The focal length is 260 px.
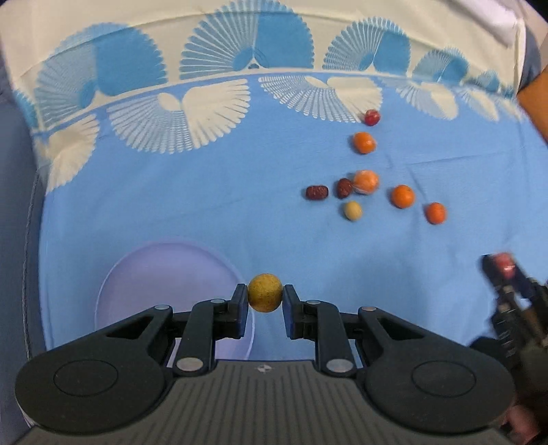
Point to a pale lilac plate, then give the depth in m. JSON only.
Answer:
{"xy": [144, 274], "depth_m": 0.293}

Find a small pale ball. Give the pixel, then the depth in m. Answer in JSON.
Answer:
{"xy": [353, 210], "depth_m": 0.341}

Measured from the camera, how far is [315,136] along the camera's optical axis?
410 mm

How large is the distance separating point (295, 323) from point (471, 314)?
0.390 m

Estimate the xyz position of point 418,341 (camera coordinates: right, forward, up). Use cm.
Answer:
(4.7, 6.4, -3.5)

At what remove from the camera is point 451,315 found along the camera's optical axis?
29.7 centimetres

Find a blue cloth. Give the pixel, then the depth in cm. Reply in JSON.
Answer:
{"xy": [240, 212], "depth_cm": 34.9}

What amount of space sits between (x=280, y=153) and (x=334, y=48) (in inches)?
11.97

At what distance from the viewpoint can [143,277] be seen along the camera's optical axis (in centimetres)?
29.2

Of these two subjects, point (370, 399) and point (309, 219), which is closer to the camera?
point (370, 399)

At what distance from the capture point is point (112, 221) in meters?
0.328

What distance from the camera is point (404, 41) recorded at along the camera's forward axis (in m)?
0.439

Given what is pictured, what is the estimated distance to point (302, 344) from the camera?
0.281 meters

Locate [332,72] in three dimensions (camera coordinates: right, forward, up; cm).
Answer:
(14.8, 48.5, 35.4)

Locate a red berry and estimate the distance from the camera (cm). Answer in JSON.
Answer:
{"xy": [372, 117], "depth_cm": 41.6}

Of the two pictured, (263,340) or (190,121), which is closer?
(263,340)

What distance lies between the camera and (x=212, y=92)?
42.5cm

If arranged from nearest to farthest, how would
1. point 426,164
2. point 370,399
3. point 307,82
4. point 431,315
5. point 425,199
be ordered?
point 370,399
point 431,315
point 425,199
point 426,164
point 307,82

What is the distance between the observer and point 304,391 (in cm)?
5.1

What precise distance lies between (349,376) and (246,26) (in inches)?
20.23

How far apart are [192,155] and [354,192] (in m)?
0.259
